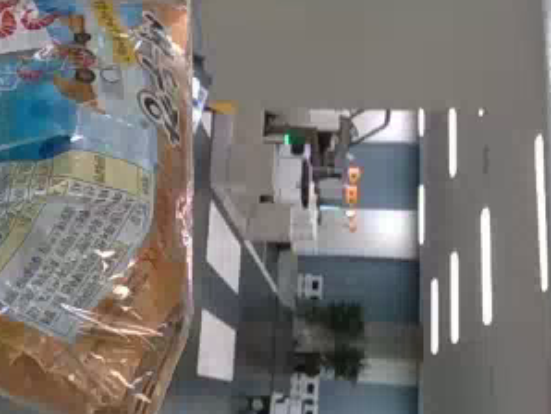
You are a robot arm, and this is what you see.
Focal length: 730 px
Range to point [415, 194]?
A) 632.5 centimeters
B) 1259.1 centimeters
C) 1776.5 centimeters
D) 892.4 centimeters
D) 892.4 centimeters
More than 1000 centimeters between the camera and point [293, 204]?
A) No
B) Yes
A) No
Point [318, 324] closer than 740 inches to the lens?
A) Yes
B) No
A) Yes
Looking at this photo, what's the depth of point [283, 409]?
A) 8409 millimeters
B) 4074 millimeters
A) 8409 millimeters
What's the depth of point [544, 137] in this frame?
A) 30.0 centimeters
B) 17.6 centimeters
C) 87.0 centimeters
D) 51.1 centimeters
A) 30.0 centimeters
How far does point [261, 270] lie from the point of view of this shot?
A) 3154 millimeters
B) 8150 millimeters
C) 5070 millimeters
B) 8150 millimeters
